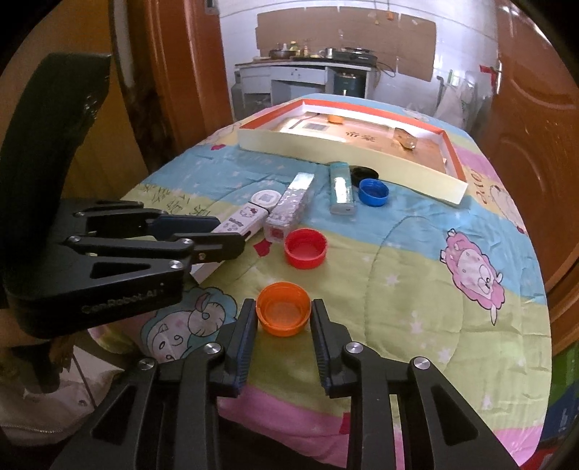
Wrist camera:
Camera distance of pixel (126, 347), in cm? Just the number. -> 11.9
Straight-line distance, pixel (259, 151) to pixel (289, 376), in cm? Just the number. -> 27.1
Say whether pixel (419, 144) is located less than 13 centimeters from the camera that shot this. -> no
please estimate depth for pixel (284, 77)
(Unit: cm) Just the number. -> 146.7
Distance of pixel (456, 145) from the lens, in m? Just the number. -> 0.343
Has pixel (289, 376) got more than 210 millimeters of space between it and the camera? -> no
